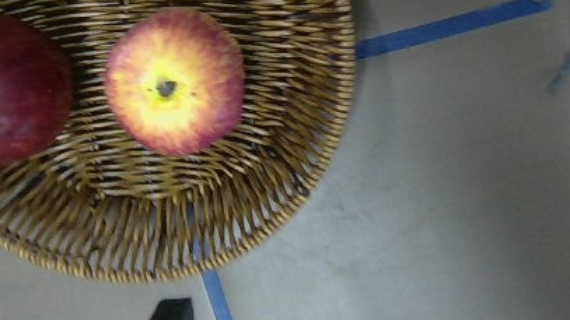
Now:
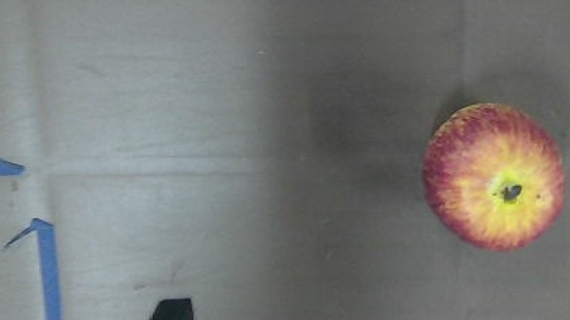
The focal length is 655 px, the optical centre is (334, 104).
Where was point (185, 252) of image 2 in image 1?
out of view
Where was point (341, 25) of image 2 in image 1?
out of view
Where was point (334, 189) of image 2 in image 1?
out of view
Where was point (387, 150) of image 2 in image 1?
out of view
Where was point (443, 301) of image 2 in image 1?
out of view
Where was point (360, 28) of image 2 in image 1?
out of view
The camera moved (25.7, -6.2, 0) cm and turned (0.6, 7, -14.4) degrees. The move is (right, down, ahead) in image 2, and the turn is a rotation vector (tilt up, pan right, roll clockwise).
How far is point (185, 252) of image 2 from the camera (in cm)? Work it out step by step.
Same point in image 1: out of view, so can't triangulate
Depth by eye ≈ 37.5 cm
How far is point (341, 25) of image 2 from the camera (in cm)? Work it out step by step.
Same point in image 1: out of view, so can't triangulate
Depth by eye ≈ 34.6 cm
